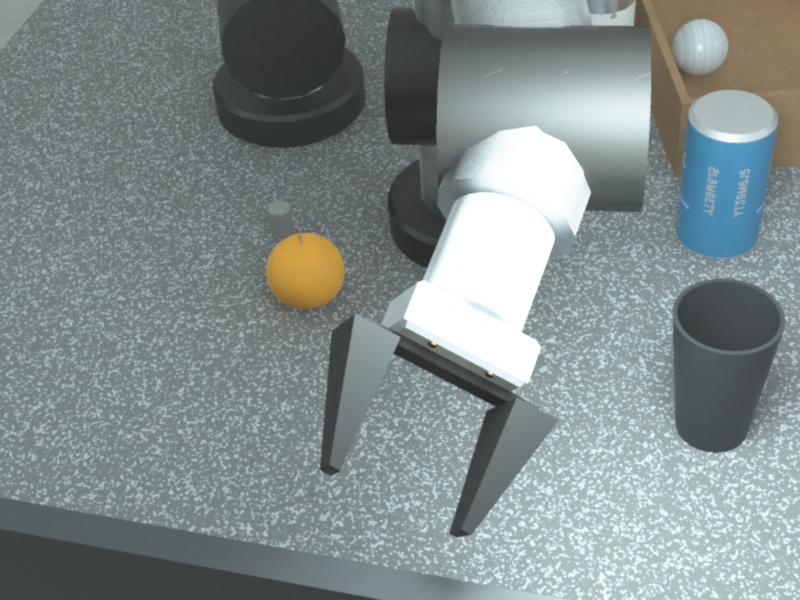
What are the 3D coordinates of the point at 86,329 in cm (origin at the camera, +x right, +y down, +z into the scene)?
(-24.6, 2.3, 102.2)

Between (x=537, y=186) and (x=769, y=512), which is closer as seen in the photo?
(x=537, y=186)

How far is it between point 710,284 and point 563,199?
221mm

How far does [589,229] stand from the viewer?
1074 millimetres

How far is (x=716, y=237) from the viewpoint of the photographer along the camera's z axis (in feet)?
3.338

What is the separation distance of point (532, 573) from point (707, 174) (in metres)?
0.343

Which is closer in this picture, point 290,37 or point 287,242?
point 287,242

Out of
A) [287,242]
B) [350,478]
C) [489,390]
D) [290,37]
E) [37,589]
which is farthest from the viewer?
[290,37]

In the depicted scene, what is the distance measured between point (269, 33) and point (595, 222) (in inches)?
12.60

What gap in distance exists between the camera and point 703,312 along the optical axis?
0.876 meters

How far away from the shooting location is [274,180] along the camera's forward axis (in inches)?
45.20

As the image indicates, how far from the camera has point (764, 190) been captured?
39.45 inches

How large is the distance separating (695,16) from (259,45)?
0.458 metres

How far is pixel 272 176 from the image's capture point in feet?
3.781

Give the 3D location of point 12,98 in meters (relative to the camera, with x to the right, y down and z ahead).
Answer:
(-0.378, -0.197, 1.269)

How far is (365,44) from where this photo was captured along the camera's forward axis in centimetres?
130.3

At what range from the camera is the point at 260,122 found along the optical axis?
116.3 centimetres
